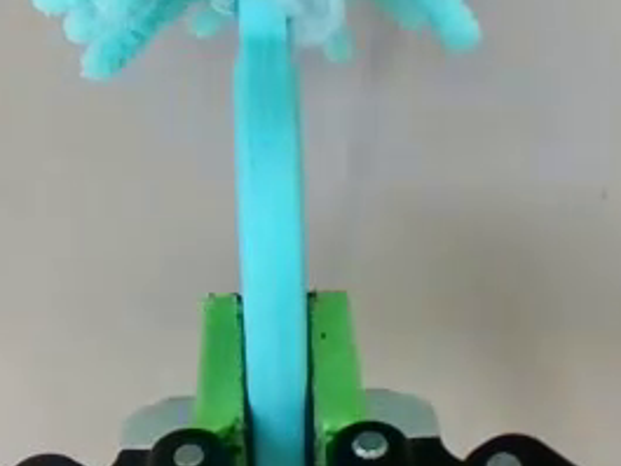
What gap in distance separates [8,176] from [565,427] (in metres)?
0.286

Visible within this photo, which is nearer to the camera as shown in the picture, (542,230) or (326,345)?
(326,345)

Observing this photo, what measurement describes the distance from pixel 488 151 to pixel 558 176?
0.033 m

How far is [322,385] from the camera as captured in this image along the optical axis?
12.7 centimetres

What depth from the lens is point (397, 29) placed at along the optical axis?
353 mm

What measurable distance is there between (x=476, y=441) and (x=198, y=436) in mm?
281

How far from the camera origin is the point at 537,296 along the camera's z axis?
36.0 cm

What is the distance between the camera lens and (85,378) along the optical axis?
0.395 metres

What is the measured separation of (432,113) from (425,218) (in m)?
0.045

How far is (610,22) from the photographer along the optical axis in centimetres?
33.9

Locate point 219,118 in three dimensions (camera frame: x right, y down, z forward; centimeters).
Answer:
(-4.0, -5.1, 36.9)

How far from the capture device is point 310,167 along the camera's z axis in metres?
0.367

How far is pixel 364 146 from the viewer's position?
0.362m

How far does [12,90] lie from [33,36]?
28 mm

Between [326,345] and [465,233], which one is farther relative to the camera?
[465,233]

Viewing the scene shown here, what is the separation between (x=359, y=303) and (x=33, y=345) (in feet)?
0.526

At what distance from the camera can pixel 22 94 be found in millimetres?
381

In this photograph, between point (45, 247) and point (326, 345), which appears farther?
point (45, 247)

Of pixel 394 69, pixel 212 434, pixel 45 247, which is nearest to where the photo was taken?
pixel 212 434

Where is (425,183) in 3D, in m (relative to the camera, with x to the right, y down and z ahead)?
(0.050, -0.021, 0.360)

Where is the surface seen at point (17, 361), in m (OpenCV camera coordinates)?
(-0.144, 0.067, 0.400)

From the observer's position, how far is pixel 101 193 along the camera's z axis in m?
0.381

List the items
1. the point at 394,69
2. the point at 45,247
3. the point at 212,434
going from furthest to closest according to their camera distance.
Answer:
the point at 45,247 > the point at 394,69 > the point at 212,434
